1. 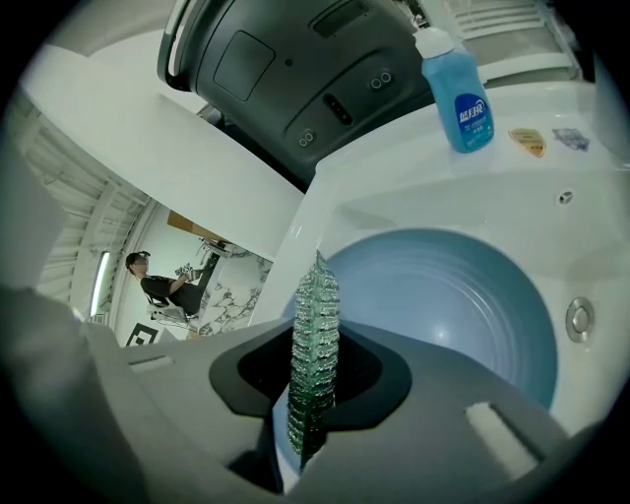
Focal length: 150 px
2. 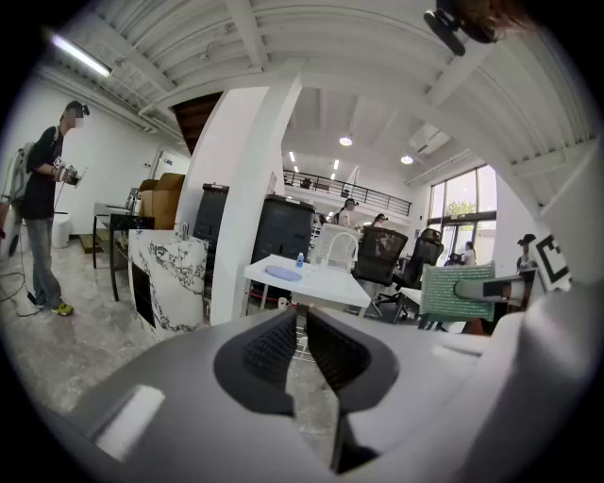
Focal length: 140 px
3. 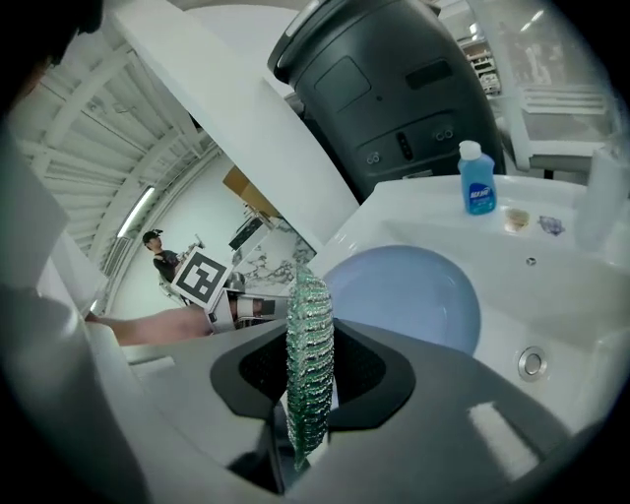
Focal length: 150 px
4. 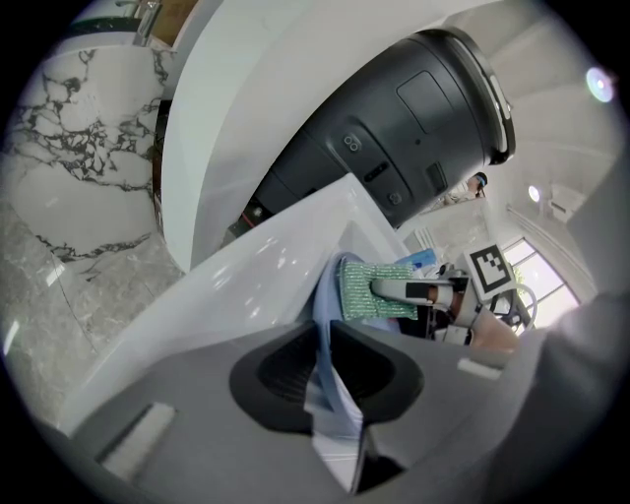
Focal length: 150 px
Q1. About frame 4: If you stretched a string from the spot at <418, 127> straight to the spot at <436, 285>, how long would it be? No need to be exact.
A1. ~431 mm

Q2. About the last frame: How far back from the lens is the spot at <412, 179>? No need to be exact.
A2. ~402 mm

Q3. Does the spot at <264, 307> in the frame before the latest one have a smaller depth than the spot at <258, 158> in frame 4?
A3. yes

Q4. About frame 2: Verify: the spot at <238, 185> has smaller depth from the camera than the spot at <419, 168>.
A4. yes

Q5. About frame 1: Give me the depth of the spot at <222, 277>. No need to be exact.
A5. ~586 mm

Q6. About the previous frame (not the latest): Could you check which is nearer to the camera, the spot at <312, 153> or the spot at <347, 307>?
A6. the spot at <347, 307>

